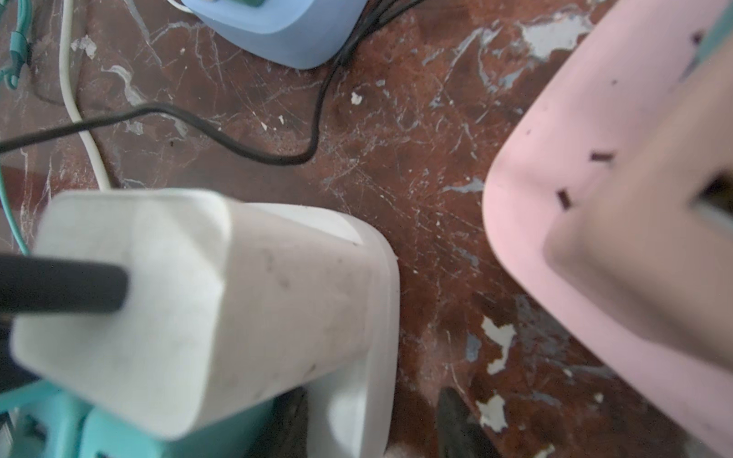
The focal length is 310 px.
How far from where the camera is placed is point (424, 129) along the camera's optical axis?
0.408ft

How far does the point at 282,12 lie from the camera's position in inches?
4.83

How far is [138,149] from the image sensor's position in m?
0.207

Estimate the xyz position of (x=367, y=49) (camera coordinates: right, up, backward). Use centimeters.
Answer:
(0.0, 7.7, -14.0)

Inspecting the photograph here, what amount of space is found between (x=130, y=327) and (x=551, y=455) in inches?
4.61

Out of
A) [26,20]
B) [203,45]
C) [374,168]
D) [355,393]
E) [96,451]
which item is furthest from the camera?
[26,20]

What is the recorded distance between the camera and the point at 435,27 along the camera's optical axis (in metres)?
0.127

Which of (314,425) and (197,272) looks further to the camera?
(314,425)

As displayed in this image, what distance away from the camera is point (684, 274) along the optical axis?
0.031 meters

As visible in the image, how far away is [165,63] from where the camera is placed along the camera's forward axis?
20.5cm

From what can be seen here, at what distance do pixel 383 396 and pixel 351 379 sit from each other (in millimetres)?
17

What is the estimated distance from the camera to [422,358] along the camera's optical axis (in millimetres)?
115

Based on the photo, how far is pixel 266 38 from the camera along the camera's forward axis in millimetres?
131

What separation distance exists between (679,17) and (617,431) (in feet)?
0.337

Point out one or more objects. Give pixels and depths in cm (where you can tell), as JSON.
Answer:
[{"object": "black lead", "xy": [37, 287], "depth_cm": 4.1}, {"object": "pink socket", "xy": [558, 215]}, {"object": "white socket cube", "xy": [369, 299]}, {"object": "white plug", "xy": [169, 299], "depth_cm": 4.5}, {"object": "blue socket", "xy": [292, 21], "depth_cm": 12.1}]

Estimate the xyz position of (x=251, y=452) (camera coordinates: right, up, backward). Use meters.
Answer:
(-0.025, -0.046, -0.069)

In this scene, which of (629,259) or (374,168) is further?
(374,168)

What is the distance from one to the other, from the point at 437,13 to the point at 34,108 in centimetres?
36.9
